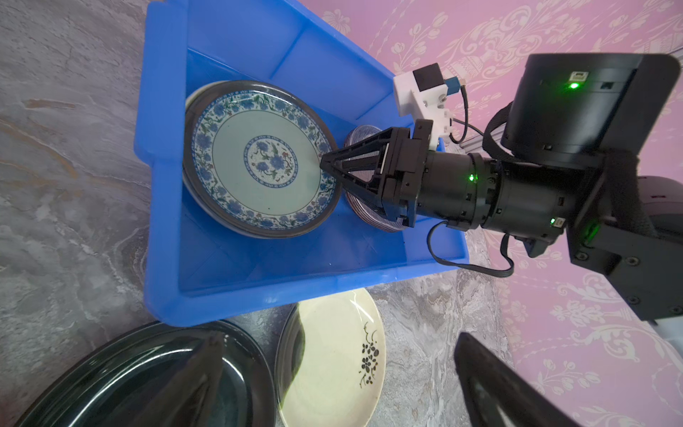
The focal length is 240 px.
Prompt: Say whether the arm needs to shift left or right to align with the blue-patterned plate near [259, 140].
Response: Left.

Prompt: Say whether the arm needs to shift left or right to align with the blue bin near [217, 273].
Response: Left.

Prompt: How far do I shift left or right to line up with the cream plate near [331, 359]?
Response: Left 9 mm.

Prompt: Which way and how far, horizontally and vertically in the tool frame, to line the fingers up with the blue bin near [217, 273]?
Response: Left 105 mm, down 51 mm.

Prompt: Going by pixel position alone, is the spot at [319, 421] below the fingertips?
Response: Yes.

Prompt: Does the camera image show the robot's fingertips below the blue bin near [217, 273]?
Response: Yes.

